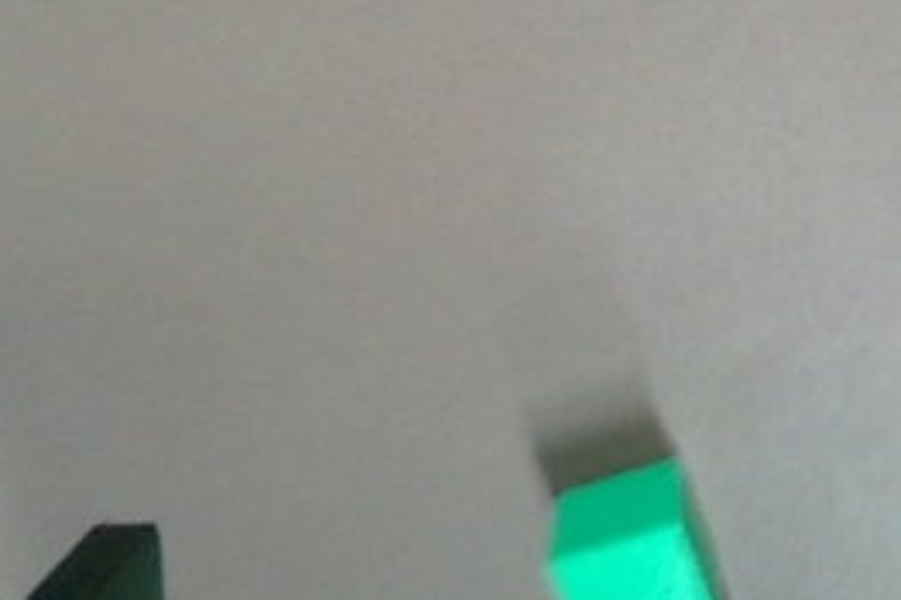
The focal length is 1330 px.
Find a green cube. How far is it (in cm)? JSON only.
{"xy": [625, 564], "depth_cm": 31.8}
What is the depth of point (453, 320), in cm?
34.4
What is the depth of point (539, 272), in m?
0.34
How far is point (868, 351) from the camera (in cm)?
34.4
